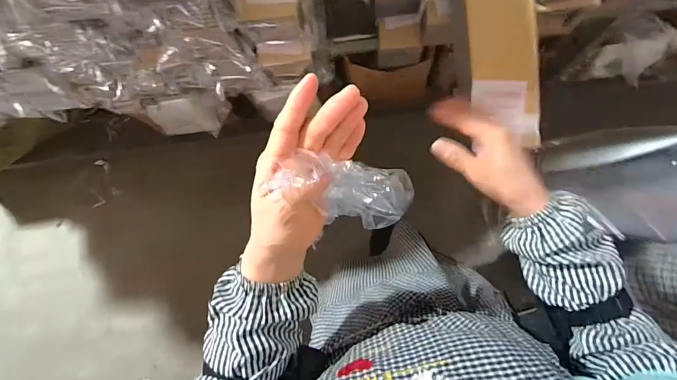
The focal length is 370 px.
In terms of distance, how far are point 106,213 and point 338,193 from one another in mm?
1672

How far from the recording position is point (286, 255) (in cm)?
35.1

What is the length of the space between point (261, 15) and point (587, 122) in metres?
1.78

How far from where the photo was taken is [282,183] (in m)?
0.30

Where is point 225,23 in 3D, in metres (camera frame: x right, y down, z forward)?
(-0.159, -0.234, 0.515)

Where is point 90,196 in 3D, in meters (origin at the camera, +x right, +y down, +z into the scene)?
(-1.101, 0.030, 1.632)

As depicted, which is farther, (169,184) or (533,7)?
(169,184)

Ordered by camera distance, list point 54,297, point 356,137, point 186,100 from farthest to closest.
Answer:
point 54,297 → point 186,100 → point 356,137

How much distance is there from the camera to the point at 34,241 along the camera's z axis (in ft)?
5.17

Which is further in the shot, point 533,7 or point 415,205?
point 415,205

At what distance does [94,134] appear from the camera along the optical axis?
1.58 m

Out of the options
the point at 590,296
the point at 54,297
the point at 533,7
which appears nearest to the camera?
the point at 590,296

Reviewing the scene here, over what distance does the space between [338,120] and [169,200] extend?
5.211ft

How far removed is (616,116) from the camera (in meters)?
1.69

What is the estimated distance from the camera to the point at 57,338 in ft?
5.22

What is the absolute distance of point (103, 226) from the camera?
5.422 ft

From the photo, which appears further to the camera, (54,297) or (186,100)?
(54,297)

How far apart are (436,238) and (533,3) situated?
102.7cm

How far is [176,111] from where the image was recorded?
1.40m

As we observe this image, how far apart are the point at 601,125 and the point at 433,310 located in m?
1.70

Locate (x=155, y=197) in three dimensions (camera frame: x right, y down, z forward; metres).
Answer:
(-0.825, 0.036, 1.654)

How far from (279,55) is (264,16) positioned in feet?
0.31

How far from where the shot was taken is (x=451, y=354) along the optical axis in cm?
33.6
